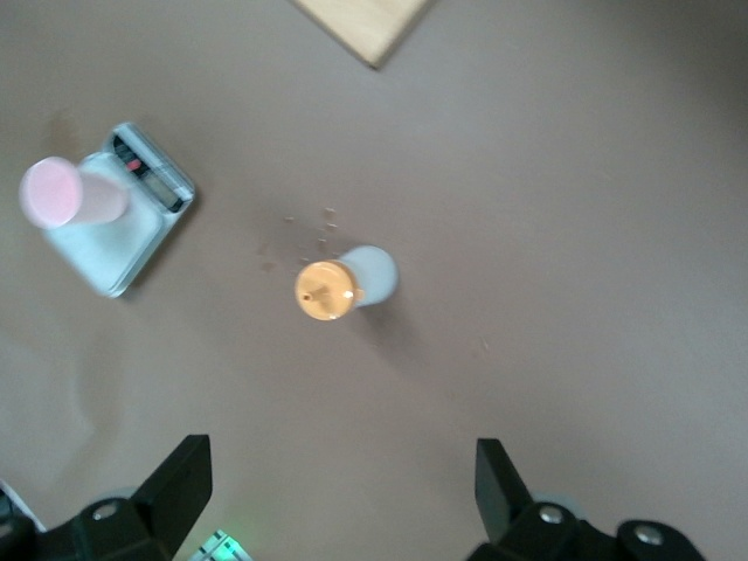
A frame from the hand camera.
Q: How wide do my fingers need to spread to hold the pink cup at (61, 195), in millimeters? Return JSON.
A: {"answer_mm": 64}
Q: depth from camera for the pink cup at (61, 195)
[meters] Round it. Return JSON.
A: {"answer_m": 0.51}
